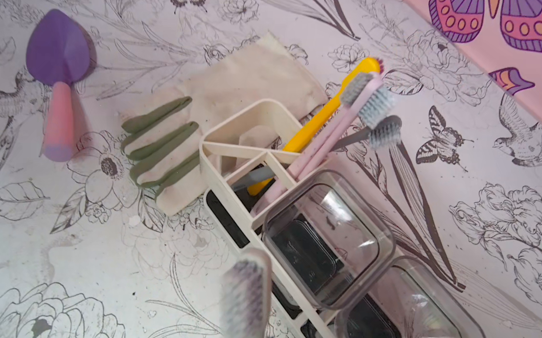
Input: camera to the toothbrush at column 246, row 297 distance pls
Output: 7.5 cm
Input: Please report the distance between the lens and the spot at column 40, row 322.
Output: 24.1 cm
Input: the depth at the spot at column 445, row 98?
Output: 44.2 cm
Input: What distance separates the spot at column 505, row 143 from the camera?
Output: 42.5 cm
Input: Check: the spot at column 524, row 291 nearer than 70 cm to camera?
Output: yep
